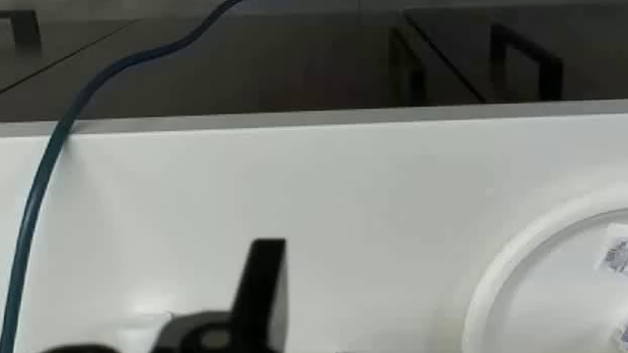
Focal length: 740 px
camera proximity pixel (408, 78) vs pixel (17, 235): Pixel (17, 235)
d(pixel (69, 296), pixel (243, 231)): 5.2 in
estimated depth of pixel (70, 296): 20.7 in
dist pixel (70, 296) to pixel (408, 78): 12.7 in
closer to camera (pixel (243, 231) vs pixel (491, 96)): Pixel (243, 231)
real distance pixel (491, 96) to pixel (17, 235): 14.8 in
pixel (86, 236) camera depth: 20.2 in
camera depth of pixel (69, 296): 20.7 in
